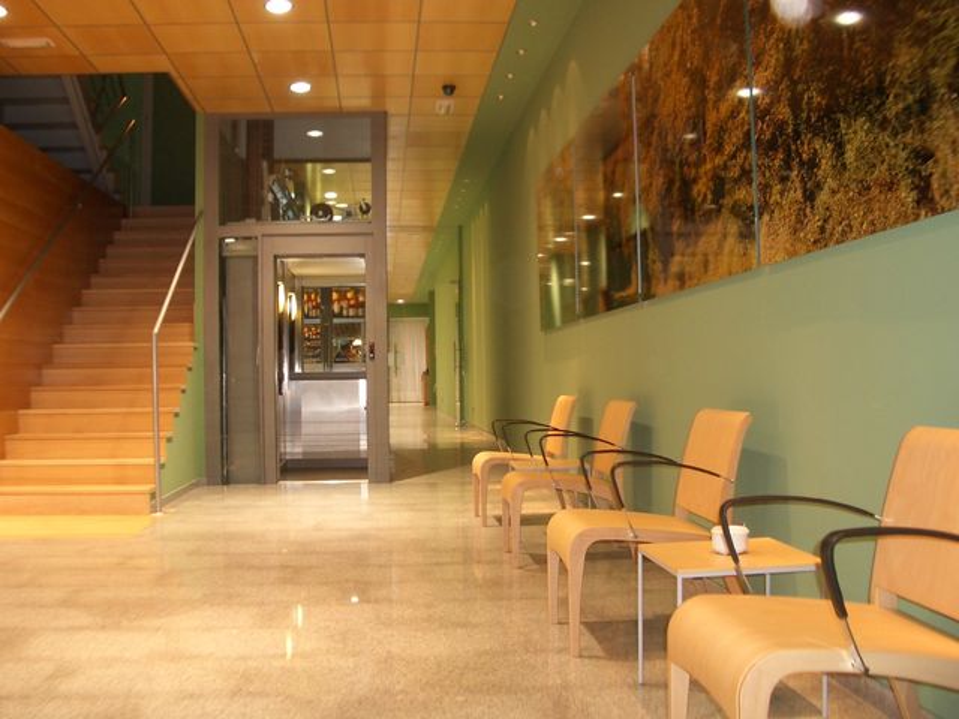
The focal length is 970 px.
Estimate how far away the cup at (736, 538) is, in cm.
295.4
